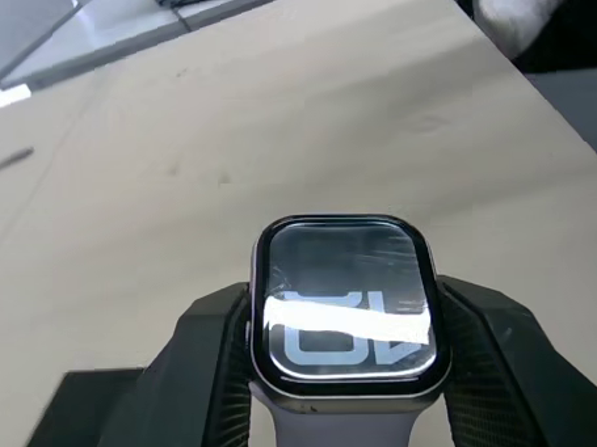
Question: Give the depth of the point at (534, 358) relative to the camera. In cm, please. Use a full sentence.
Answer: In this image, the depth of the point at (534, 358) is roughly 6.8 centimetres.

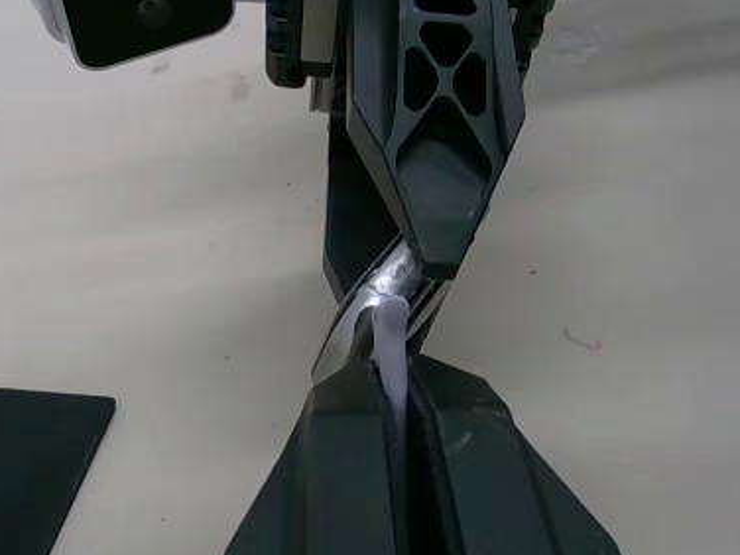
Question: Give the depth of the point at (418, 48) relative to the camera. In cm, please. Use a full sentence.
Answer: In this image, the depth of the point at (418, 48) is roughly 13.0 centimetres.

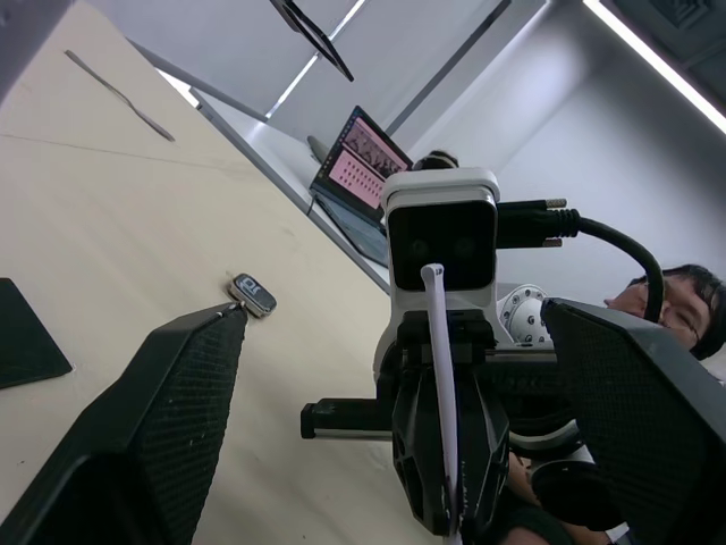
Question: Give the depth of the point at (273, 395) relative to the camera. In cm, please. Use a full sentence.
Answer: In this image, the depth of the point at (273, 395) is roughly 28.8 centimetres.

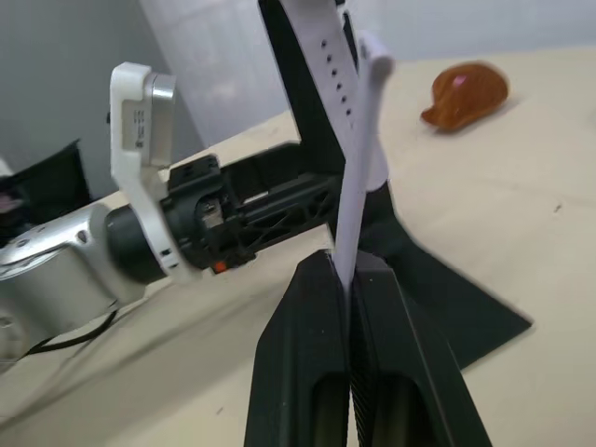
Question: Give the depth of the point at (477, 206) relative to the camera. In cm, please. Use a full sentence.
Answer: In this image, the depth of the point at (477, 206) is roughly 27.0 centimetres.

